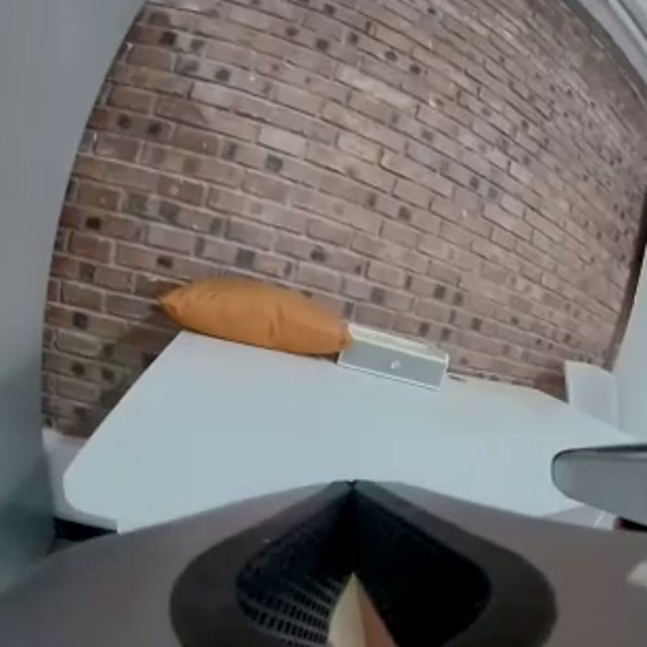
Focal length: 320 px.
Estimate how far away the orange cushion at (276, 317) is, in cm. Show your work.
Physical span ≈ 35.8 cm
Edges: (168, 293), (347, 334)
Apparent span = √((347 - 168)² + (334 - 293)²) = 184 px
Distance from the camera = focal length · physical span / apparent span = 320 · 35.8 / 184 = 62.3 cm
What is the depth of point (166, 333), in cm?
69.9
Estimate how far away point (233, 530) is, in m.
0.07
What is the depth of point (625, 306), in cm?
139.3
